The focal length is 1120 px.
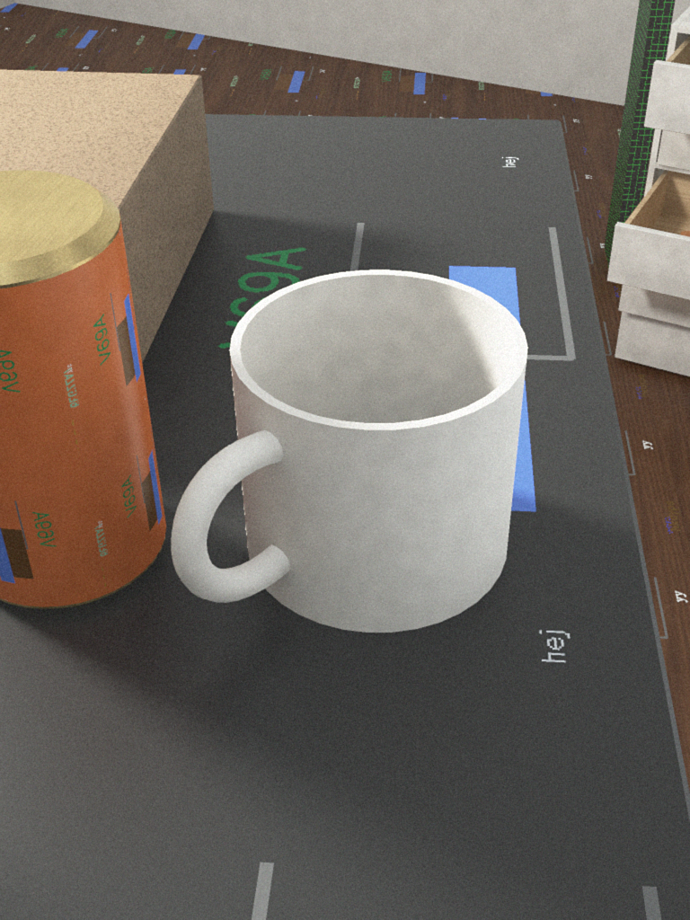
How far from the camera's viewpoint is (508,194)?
592 mm

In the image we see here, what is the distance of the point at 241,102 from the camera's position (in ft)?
10.03

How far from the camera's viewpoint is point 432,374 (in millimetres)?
384

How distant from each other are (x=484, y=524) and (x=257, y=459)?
74mm

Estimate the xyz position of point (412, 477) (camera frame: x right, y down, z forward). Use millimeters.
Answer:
(19, 5, 311)

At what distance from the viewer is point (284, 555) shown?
0.34 metres

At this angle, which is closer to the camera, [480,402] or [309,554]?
[480,402]

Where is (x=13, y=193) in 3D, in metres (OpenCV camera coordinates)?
(-0.093, -0.075, 0.315)

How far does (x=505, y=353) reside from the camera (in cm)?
34.9

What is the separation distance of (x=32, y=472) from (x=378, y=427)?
0.328ft

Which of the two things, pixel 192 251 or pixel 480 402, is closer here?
pixel 480 402

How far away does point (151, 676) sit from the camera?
0.34 metres

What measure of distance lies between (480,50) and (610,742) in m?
3.06

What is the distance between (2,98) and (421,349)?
0.860ft

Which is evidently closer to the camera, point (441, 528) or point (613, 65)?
point (441, 528)

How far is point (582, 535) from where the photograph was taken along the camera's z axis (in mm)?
382

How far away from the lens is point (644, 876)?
0.923 ft
